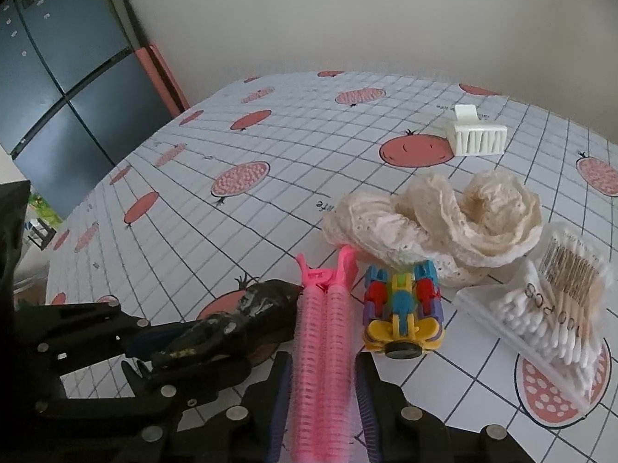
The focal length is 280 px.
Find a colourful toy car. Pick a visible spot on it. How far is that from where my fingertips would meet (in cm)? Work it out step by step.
Where the fingertips would meet: pixel (320, 351), depth: about 12.9 cm
Colourful toy car: pixel (403, 313), depth: about 11.5 cm
Forward = object depth - fingertip depth = 11.5 - 12.9 = -1.4 cm
Right of the fingertips: about 3.5 cm
Down from the fingertips: about -2.0 cm
Distance = sqrt(forward^2 + right^2 + down^2) = sqrt((-1.4)^2 + 3.5^2 + (-2.0)^2) = 4.3 cm
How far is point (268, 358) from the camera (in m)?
0.153
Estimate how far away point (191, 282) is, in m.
0.221
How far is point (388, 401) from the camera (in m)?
0.081
